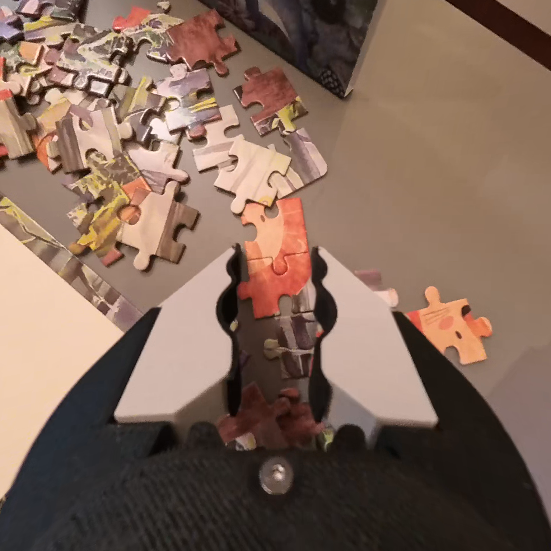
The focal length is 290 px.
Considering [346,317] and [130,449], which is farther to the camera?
[346,317]

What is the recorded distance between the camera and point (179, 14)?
0.592 ft

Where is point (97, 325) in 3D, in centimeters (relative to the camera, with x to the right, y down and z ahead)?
(-9.2, 2.6, 15.0)

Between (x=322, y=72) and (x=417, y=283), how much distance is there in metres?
0.129

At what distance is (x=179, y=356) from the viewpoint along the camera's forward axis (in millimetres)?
77

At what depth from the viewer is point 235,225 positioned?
15.9 cm

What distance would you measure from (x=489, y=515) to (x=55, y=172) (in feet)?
0.729

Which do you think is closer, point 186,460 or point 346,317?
point 186,460

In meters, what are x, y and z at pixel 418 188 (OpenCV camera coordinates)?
(0.080, -0.049, 0.161)

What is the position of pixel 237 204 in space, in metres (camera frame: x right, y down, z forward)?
(-0.021, -0.039, 0.158)

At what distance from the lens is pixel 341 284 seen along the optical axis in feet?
0.342

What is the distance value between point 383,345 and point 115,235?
14.3 centimetres

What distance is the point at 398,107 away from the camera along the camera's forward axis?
169 millimetres

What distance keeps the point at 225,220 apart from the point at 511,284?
15.6cm

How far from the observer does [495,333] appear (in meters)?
0.148

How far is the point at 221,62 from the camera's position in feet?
0.564

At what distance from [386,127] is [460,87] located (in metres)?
0.052

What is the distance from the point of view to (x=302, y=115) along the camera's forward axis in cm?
16.8

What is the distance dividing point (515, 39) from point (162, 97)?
0.215 m

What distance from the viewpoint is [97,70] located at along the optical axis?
0.550 feet
